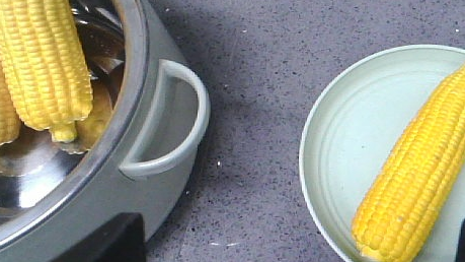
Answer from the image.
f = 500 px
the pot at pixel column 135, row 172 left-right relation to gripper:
Left
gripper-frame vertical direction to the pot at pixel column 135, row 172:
Down
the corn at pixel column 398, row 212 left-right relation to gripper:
Right
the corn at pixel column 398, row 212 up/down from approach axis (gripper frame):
4 in down
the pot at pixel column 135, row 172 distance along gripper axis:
6 in
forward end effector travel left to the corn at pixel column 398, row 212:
8 in
